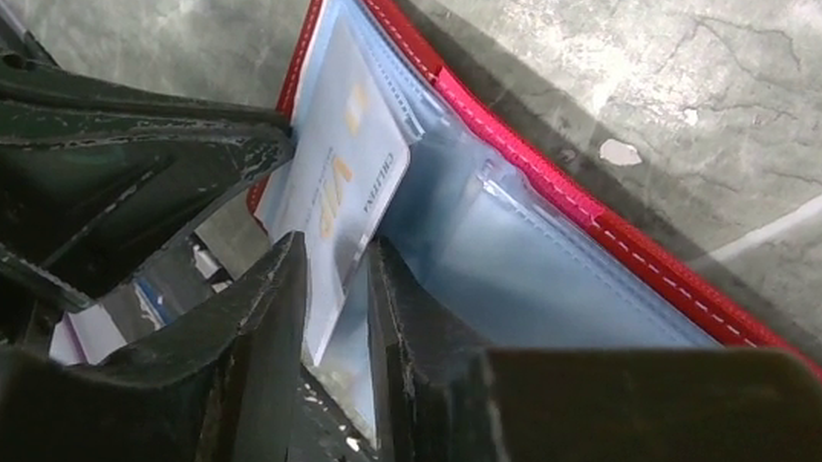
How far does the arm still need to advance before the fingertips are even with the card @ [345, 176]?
1.9 centimetres.

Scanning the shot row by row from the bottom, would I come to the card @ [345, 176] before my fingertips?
No.

